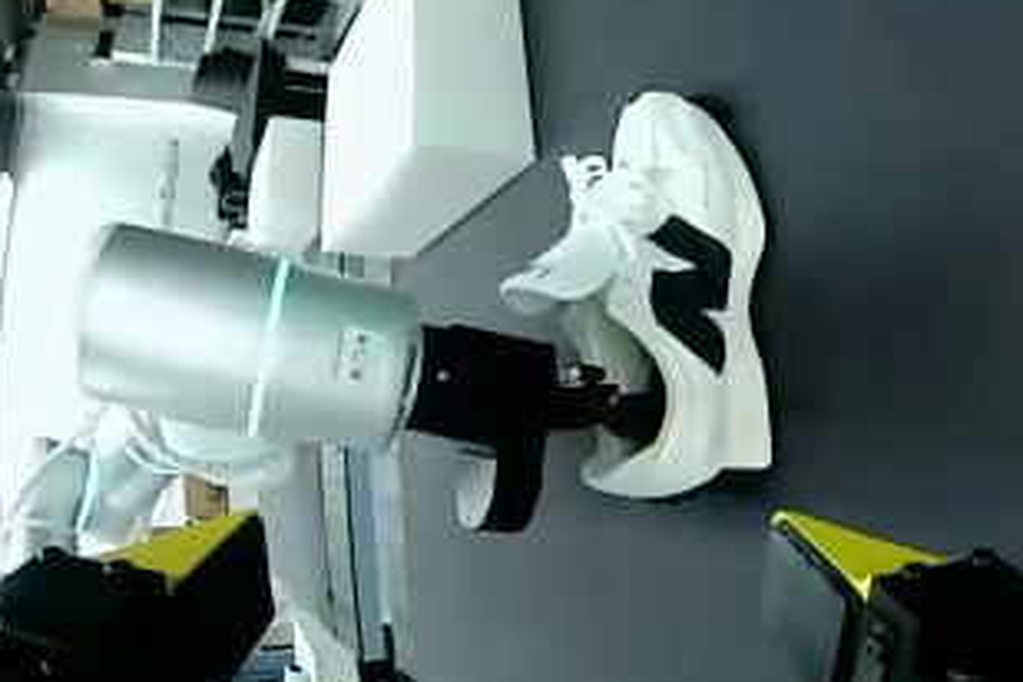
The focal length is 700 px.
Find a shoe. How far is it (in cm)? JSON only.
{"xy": [650, 276], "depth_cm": 43.2}
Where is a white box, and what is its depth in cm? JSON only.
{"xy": [428, 134], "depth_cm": 67.6}
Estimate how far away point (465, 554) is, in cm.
83.4
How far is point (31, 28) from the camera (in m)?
4.046
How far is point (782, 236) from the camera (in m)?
0.438
